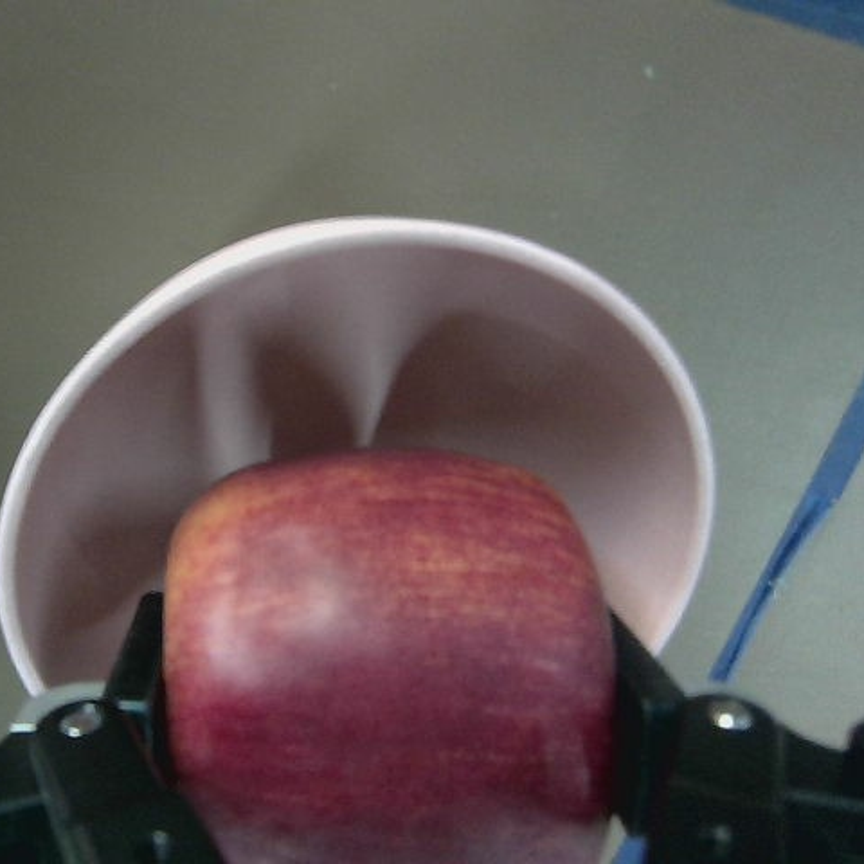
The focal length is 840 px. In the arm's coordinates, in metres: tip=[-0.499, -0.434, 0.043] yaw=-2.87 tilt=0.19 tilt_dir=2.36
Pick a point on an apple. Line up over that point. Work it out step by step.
Apple: pixel (386, 650)
Where the gripper would land: (370, 633)
Gap right in the picture: about -0.003 m
Gap up in the picture: about 0.023 m (measured parallel to the ground, though from here the point appears below the landing spot)
Picture right, in the arm's axes = (cos(yaw), sin(yaw)) = (cos(-2.87), sin(-2.87)) = (-0.963, -0.268)
Picture up, in the arm's axes = (-sin(yaw), cos(yaw)) = (0.268, -0.963)
Move = gap right * picture right + gap up * picture up = -0.003 * (-0.963, -0.268) + 0.023 * (0.268, -0.963) = (0.009, -0.021) m
Target = tip + move = (-0.499, -0.434) + (0.009, -0.021) = (-0.490, -0.455) m
Length of the move = sqrt(0.009^2 + (-0.021)^2) = 0.023 m
Lined up before the move (within 0.02 m)? 0.023 >= 0.02, so no
